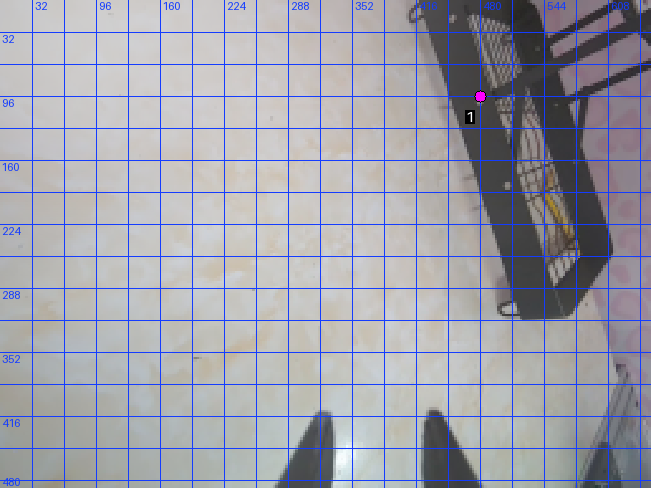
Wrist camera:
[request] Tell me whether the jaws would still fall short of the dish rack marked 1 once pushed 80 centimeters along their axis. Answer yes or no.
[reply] no
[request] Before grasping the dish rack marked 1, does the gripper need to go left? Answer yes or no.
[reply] no
